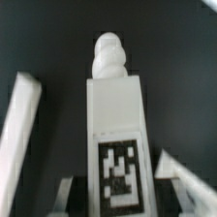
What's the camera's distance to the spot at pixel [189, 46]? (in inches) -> 9.2
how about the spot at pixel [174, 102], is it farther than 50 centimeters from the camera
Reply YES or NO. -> NO.
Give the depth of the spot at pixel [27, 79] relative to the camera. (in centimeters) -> 20.1
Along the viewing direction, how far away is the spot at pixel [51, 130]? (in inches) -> 8.9
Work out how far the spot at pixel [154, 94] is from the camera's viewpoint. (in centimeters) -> 23.3
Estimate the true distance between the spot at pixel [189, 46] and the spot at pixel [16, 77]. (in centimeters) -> 25.6
